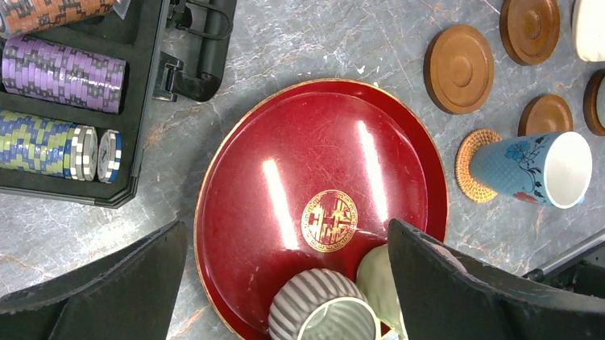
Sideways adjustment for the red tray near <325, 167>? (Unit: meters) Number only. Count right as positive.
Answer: +0.04
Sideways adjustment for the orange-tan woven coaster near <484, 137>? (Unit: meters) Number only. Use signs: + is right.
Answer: +0.27
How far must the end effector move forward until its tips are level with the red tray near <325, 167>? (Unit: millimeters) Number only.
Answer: 174
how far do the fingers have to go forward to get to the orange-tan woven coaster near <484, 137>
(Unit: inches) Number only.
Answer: 10
